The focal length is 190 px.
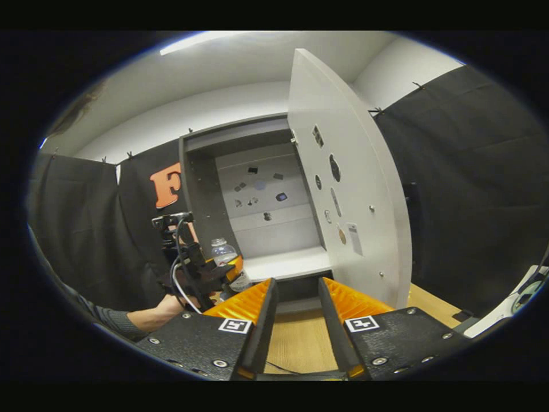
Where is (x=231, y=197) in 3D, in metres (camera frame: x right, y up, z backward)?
(-0.205, 0.045, -0.849)

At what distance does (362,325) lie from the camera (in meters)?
0.059

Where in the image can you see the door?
(350, 212)

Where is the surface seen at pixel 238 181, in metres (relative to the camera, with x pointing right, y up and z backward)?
(-0.174, 0.130, -0.849)

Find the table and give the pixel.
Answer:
[299, 343]

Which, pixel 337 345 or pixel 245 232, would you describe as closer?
pixel 337 345

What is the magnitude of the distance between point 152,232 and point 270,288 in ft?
3.387

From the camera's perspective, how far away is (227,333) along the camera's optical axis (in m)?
0.062

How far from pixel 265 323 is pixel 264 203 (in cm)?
77.4

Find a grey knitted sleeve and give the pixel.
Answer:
(110, 320)

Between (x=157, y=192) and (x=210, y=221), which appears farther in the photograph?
(x=157, y=192)

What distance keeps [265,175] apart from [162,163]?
2.133 ft

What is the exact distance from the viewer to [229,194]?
2.786 feet

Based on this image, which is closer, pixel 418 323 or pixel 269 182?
pixel 418 323

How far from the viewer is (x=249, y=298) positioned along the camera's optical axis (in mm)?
110

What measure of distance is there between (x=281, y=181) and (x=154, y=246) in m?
0.830

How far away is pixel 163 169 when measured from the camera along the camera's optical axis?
36.21 inches

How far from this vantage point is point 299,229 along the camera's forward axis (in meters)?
0.849

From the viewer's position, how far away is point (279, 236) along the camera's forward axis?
85.0cm

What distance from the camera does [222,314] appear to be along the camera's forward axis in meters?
0.087
